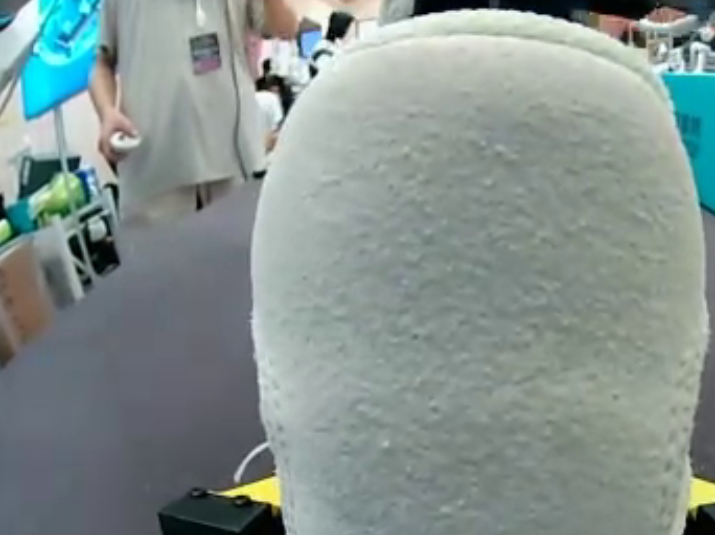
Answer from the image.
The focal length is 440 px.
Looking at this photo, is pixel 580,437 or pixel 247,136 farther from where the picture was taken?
Pixel 247,136.
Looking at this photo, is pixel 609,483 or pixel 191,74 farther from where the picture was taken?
Pixel 191,74.
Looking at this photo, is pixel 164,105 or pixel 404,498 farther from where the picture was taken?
Pixel 164,105.
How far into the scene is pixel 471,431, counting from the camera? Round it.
0.05 m.
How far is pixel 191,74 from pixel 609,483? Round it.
1.10 m.
